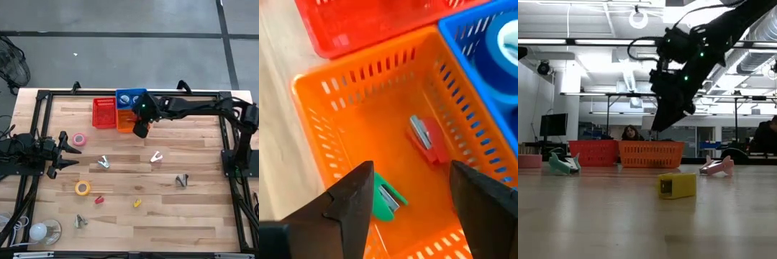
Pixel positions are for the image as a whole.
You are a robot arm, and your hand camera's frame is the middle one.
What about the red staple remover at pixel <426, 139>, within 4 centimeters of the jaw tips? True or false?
false
